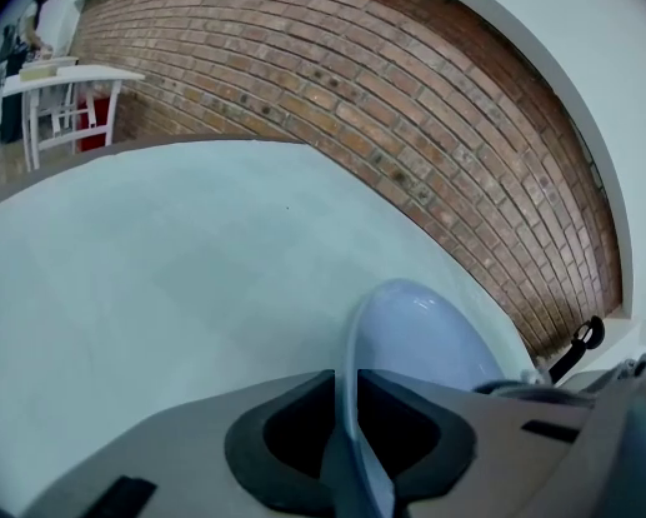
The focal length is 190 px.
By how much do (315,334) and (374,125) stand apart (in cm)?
60.2

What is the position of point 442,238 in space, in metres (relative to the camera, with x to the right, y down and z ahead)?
(0.417, -0.080, 0.580)

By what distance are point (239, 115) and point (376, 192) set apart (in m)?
0.562

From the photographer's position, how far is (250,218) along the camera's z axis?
181mm

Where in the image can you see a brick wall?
(359, 95)

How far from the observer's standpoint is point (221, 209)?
168mm

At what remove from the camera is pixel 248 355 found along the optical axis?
98mm

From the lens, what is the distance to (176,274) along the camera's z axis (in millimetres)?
107

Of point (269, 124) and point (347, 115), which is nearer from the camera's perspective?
point (347, 115)

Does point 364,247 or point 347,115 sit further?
point 347,115

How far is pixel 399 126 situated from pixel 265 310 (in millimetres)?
610

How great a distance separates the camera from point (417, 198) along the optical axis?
55.1cm

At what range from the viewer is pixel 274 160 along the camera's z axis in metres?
0.317

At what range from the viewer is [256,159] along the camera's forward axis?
0.285m

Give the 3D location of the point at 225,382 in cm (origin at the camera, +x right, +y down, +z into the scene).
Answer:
(-5.3, 6.3, 8.2)

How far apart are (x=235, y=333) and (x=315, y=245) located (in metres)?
0.127

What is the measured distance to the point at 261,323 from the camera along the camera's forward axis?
4.63 inches

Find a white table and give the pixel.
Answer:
(65, 90)

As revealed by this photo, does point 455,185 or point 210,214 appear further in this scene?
point 455,185

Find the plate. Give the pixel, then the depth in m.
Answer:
[417, 342], 0.154 m
